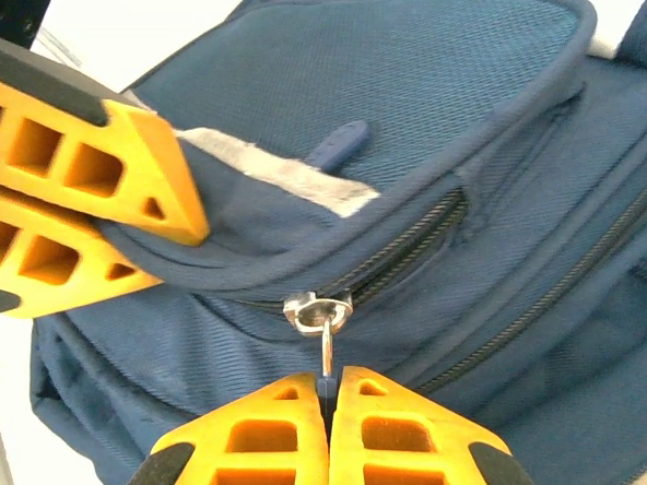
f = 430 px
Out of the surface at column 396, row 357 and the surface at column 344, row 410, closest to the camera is the surface at column 344, row 410.
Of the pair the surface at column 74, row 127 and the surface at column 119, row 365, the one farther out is the surface at column 119, row 365.
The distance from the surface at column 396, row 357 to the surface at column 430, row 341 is 1cm.
